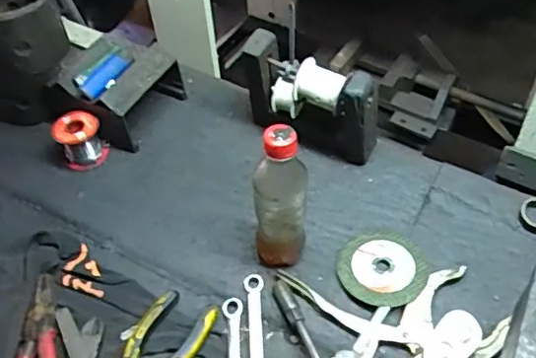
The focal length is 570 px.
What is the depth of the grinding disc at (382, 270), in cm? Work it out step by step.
Opposite edges: (335, 269), (428, 269)
Real size ≈ 10.3 cm
Size in pixels = 428 - 335 = 93 px
Depth = focal length · real size / size in pixels = 570 · 10.3 / 93 = 63.1 cm
